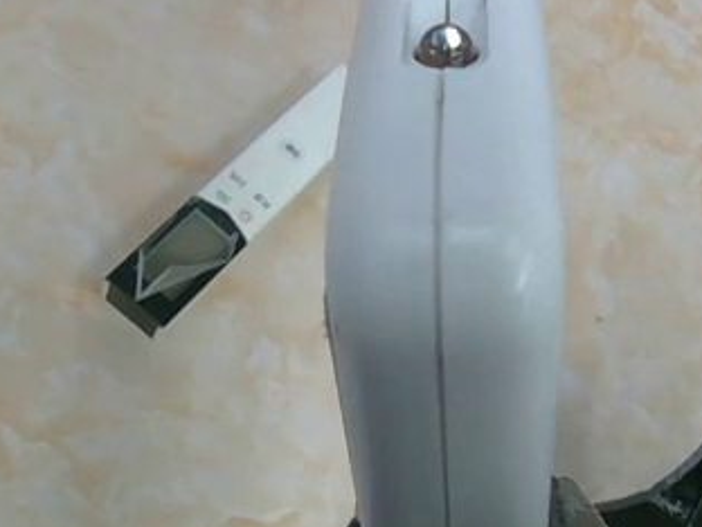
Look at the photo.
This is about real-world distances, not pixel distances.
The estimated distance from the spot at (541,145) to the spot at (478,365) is 2 cm.
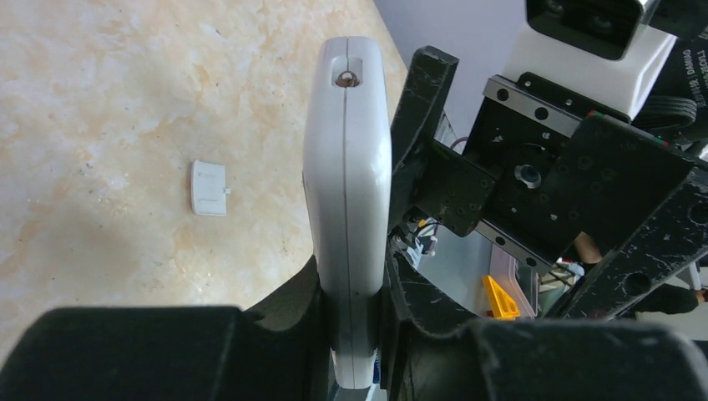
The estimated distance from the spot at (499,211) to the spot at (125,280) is 27 cm.
